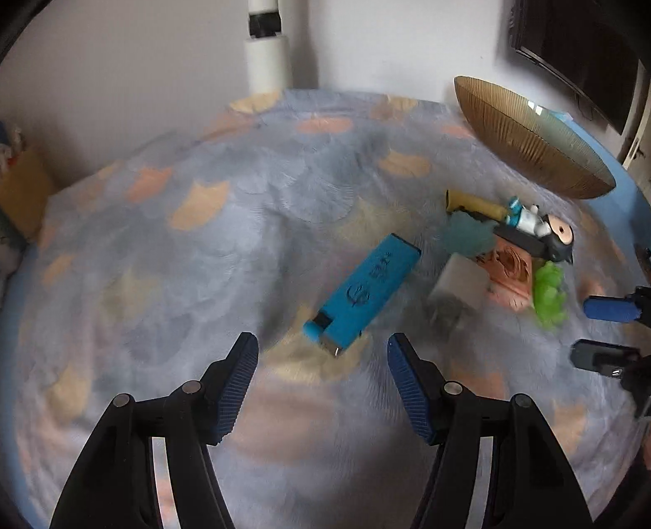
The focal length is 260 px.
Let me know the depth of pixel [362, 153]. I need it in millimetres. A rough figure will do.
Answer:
210
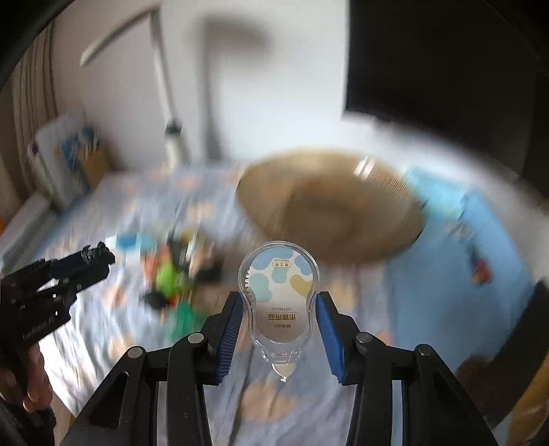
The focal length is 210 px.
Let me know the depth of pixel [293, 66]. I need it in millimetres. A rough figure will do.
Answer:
288
